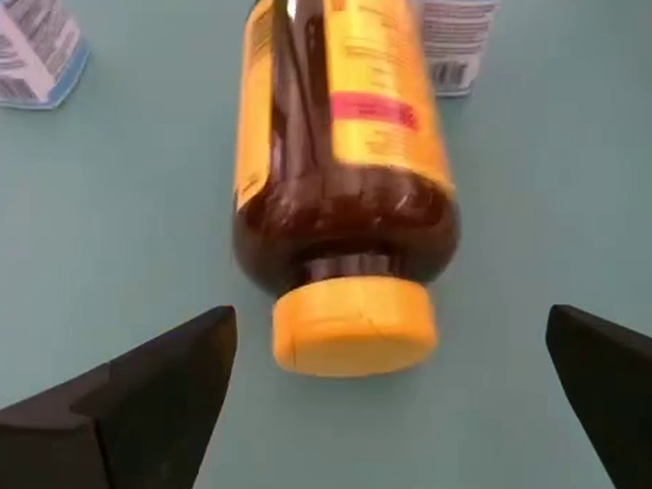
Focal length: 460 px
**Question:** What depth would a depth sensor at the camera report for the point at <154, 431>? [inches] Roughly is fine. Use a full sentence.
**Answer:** From the lens, the point at <154, 431> is about 3 inches away.

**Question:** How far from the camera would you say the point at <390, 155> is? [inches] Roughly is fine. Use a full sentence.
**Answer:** The depth of the point at <390, 155> is 5 inches.

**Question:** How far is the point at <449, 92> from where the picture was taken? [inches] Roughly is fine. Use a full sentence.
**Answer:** From the lens, the point at <449, 92> is about 9 inches away.

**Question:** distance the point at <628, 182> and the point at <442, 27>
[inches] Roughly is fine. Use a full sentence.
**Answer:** The distance separating the point at <628, 182> and the point at <442, 27> is roughly 4 inches.

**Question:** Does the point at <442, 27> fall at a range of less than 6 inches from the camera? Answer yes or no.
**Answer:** No

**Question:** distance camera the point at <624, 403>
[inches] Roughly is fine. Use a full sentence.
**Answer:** In this image, the depth of the point at <624, 403> is roughly 3 inches.

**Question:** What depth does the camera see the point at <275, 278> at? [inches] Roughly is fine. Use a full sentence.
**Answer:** The camera is separated from the point at <275, 278> by 5 inches.

